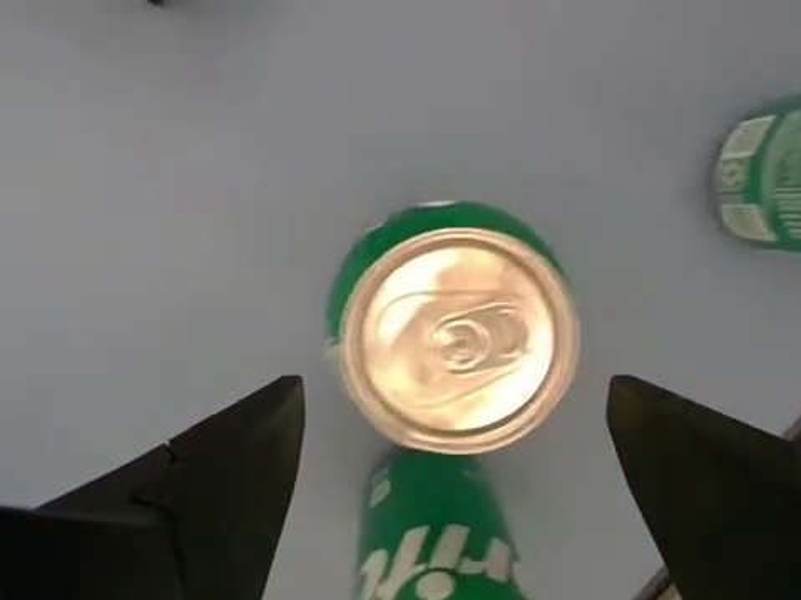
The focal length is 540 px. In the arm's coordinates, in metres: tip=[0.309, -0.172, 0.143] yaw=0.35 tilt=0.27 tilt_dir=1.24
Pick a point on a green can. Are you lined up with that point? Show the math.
Green can: at (452, 326)
Spot straight below the gripper: (447, 389)
Error right in the picture ≈ 0.001 m
Error up in the picture ≈ 0.014 m
Picture right, in the arm's axes = (cos(yaw), sin(yaw)) = (cos(0.35), sin(0.35)) = (0.939, 0.343)
Picture up, in the arm's axes = (-sin(yaw), cos(yaw)) = (-0.343, 0.939)
Move = error right × picture right + error up × picture up = 0.001 × (0.939, 0.343) + 0.014 × (-0.343, 0.939) = (-0.004, 0.013) m
Target = tip + move = (0.309, -0.172) + (-0.004, 0.013) = (0.305, -0.159) m
Distance to move = √((-0.004)² + 0.013²) = 0.014 m
Lined up (within 0.02 m)? 0.014 < 0.02, so yes
